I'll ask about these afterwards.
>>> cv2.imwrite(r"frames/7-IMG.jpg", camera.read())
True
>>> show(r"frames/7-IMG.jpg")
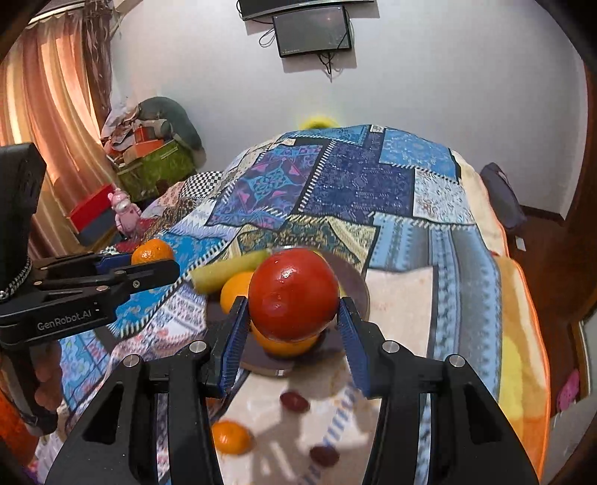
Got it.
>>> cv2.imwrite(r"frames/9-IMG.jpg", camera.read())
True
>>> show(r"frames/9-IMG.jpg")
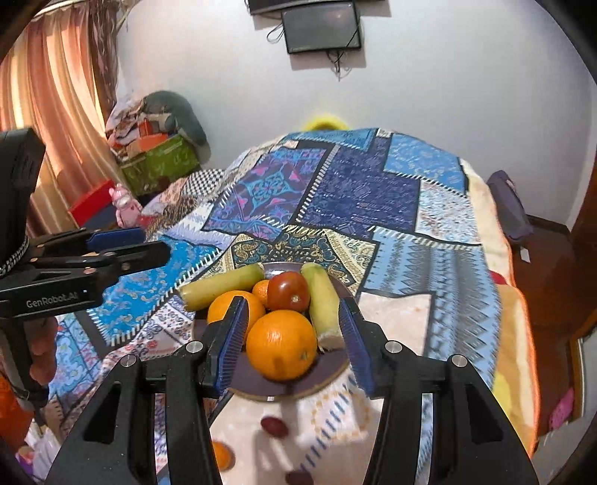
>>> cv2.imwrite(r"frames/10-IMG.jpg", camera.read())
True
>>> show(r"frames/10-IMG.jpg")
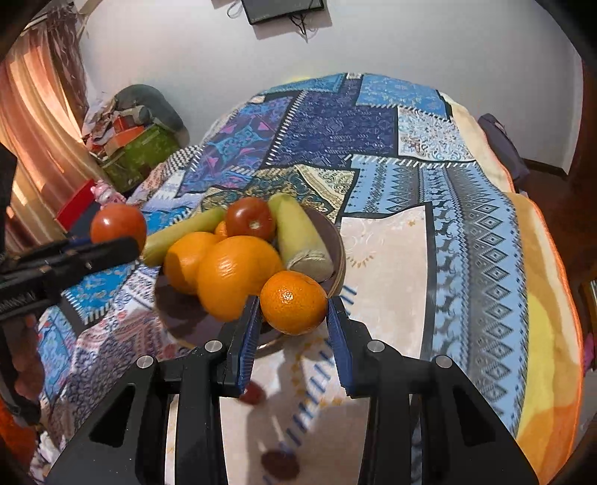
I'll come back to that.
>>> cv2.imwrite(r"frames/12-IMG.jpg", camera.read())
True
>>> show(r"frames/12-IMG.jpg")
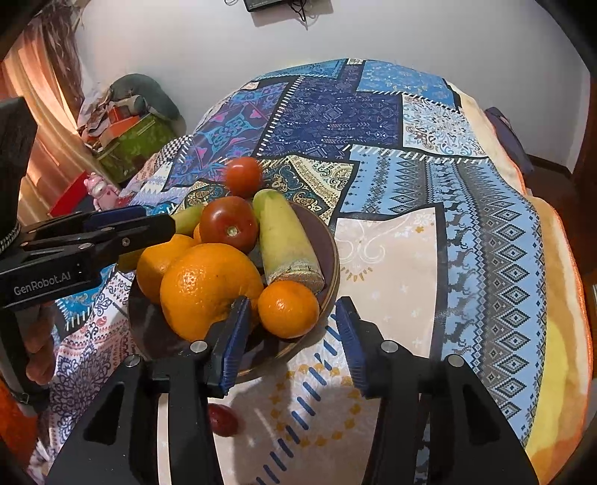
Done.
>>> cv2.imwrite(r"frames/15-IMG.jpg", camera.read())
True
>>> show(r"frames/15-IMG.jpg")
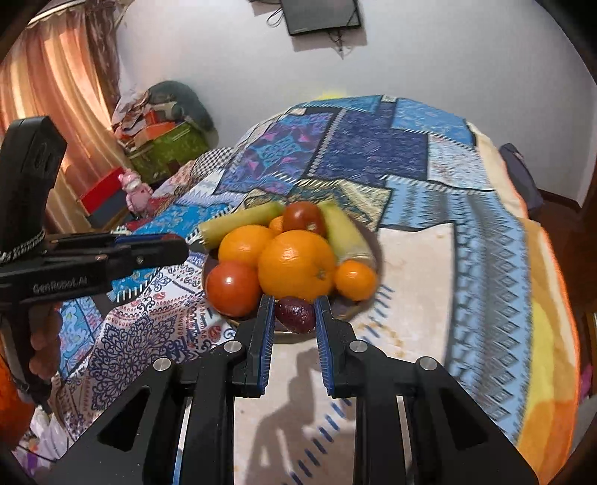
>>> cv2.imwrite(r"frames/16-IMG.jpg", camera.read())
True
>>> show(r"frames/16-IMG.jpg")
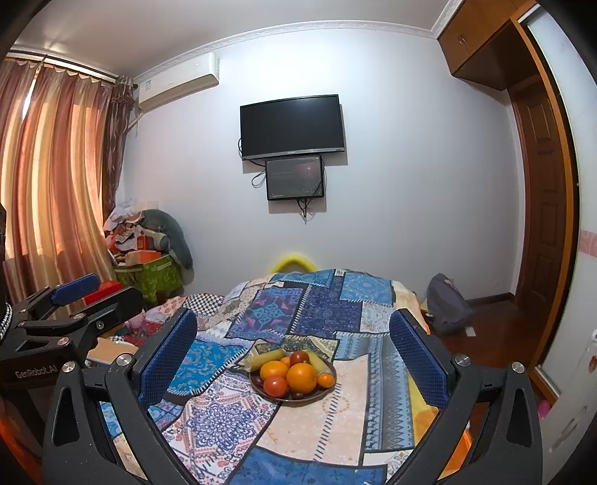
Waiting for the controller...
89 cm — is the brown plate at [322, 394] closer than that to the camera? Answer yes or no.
Yes.
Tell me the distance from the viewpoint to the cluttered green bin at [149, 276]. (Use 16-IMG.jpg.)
Approx. 145.4 cm.
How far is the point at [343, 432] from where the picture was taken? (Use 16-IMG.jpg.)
Approx. 29.4 cm.
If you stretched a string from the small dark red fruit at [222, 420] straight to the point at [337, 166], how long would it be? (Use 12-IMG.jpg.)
Approx. 27.9 cm.
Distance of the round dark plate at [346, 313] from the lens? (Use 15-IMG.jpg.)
Approx. 17.9 cm.
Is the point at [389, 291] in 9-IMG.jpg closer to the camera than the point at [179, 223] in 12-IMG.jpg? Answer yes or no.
No.
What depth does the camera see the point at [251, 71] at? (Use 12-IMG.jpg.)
Approx. 102.4 cm.
